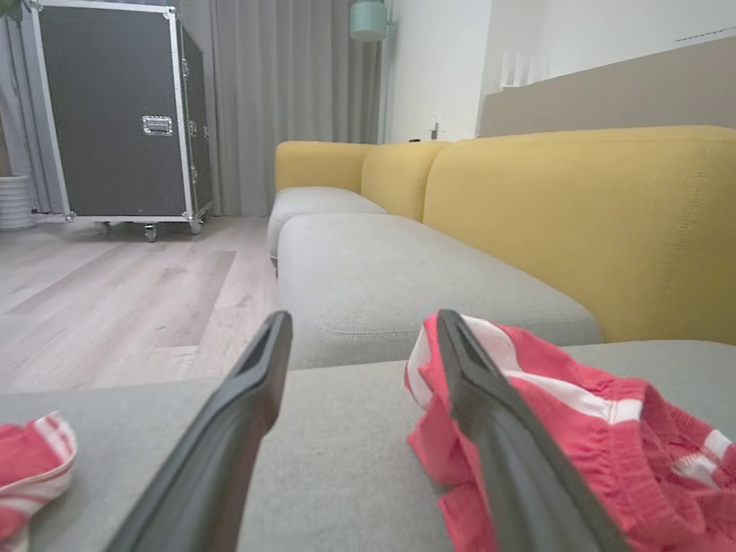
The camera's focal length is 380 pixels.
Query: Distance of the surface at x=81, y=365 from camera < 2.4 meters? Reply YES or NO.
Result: YES
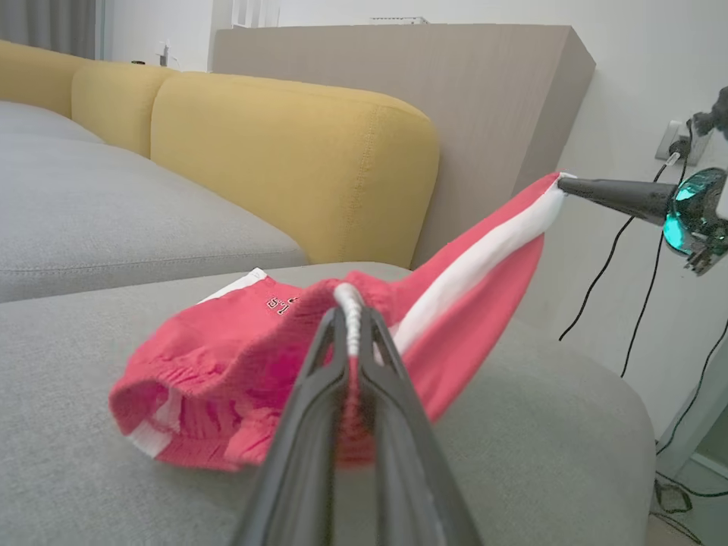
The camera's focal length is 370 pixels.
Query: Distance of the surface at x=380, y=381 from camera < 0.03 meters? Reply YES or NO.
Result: NO
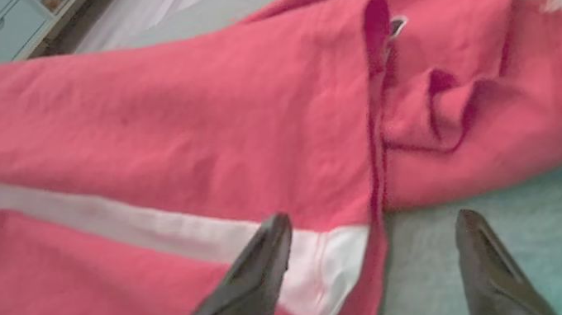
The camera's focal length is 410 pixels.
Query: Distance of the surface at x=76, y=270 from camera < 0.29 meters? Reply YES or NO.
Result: YES
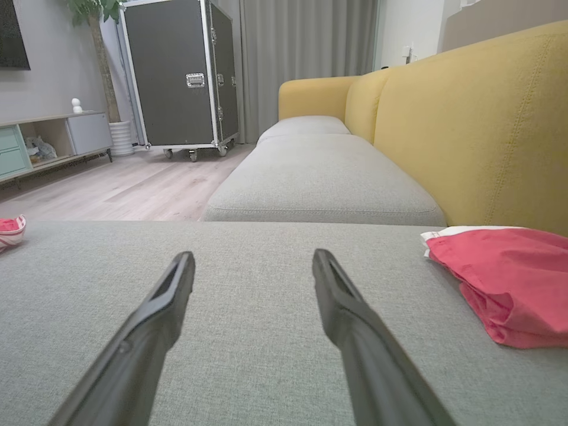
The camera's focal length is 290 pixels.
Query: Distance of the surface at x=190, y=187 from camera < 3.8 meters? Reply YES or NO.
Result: YES
